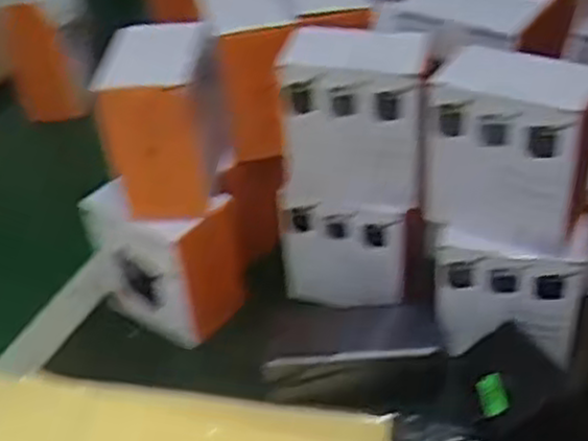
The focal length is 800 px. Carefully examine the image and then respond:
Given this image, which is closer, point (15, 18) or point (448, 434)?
point (448, 434)

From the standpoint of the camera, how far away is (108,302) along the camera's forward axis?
0.677 m

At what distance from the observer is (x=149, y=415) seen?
0.578m

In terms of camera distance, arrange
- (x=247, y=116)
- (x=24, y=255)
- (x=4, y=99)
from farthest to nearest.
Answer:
(x=4, y=99) → (x=24, y=255) → (x=247, y=116)

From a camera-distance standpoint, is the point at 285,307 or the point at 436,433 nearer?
the point at 436,433

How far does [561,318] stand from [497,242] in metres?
0.070

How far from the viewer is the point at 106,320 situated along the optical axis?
0.680 m

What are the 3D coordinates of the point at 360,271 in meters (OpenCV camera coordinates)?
(0.053, 0.040, 0.633)

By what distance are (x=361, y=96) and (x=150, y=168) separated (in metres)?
0.155

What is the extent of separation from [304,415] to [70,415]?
168mm

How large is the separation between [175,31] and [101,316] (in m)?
0.245

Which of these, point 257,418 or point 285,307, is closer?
point 257,418

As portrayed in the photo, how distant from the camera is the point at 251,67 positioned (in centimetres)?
60.1

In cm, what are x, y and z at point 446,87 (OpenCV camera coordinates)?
(9.8, -8.5, 51.1)

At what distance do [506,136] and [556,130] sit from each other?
0.107 feet

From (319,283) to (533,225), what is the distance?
19.1cm

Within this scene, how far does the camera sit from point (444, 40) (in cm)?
56.8

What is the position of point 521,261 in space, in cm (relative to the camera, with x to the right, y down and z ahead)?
(15.5, 2.8, 54.3)

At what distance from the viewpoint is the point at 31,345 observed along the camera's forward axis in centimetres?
66.9

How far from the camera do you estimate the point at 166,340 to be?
684 millimetres

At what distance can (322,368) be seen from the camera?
570mm

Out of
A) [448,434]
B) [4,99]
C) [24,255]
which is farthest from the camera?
[4,99]

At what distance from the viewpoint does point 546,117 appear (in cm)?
47.9
